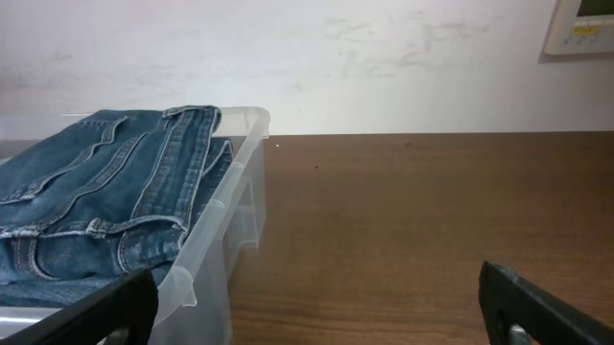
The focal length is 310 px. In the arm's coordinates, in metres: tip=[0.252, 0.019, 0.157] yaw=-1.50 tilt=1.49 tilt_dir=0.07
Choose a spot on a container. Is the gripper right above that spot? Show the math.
Container: pixel (193, 321)
Going straight down, the gripper lands: below the image
Error right in the image ≈ -0.073 m
Error up in the image ≈ 0.054 m
Image right, in the arm's axes = (cos(yaw), sin(yaw)) = (cos(-1.50), sin(-1.50)) = (0.071, -0.997)
Image up, in the arm's axes = (-sin(yaw), cos(yaw)) = (0.997, 0.071)
Move = error right × image right + error up × image up = -0.073 × (0.071, -0.997) + 0.054 × (0.997, 0.071) = (0.049, 0.077) m
Goal = tip + move = (0.252, 0.019) + (0.049, 0.077) = (0.301, 0.096) m
Length of the move = √(0.049² + 0.077²) = 0.091 m
Lined up (within 0.02 m)? 0.091 ≥ 0.02, so no
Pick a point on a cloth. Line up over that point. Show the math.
Cloth: pixel (107, 188)
Going straight down, the gripper lands: below the image
Error right in the image ≈ -0.158 m
Error up in the image ≈ 0.138 m
Image right, in the arm's axes = (cos(yaw), sin(yaw)) = (cos(-1.50), sin(-1.50)) = (0.071, -0.997)
Image up, in the arm's axes = (-sin(yaw), cos(yaw)) = (0.997, 0.071)
Move = error right × image right + error up × image up = -0.158 × (0.071, -0.997) + 0.138 × (0.997, 0.071) = (0.126, 0.167) m
Goal = tip + move = (0.252, 0.019) + (0.126, 0.167) = (0.378, 0.186) m
Length of the move = √(0.126² + 0.167²) = 0.209 m
Already lined up (within 0.02 m)? 0.209 ≥ 0.02, so no
